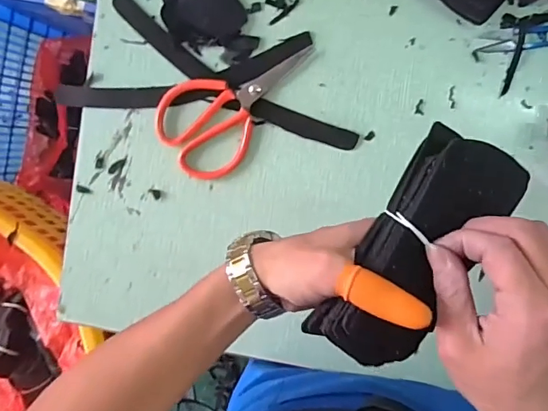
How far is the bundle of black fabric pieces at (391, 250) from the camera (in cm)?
28.4
